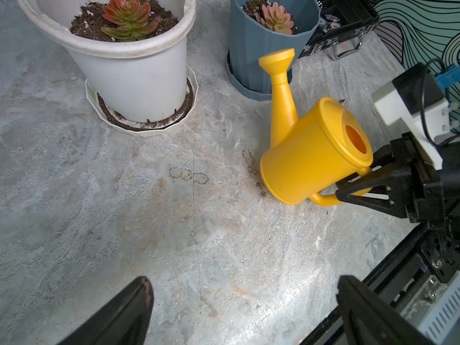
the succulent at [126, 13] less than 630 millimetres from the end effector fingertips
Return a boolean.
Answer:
true
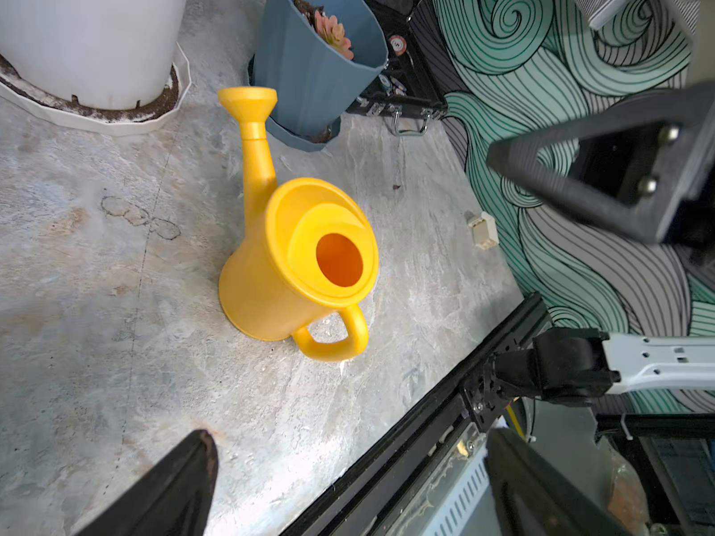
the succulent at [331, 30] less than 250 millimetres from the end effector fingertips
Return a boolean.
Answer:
false
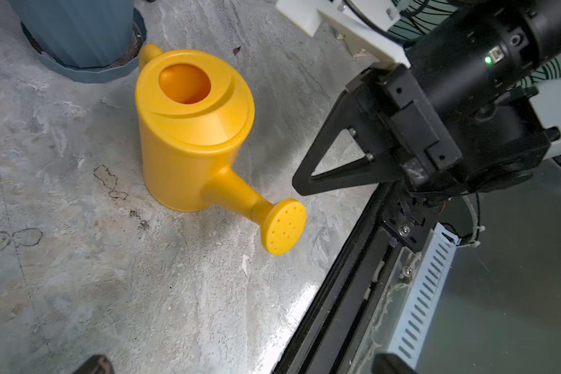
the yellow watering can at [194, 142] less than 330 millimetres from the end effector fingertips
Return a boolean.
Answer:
true
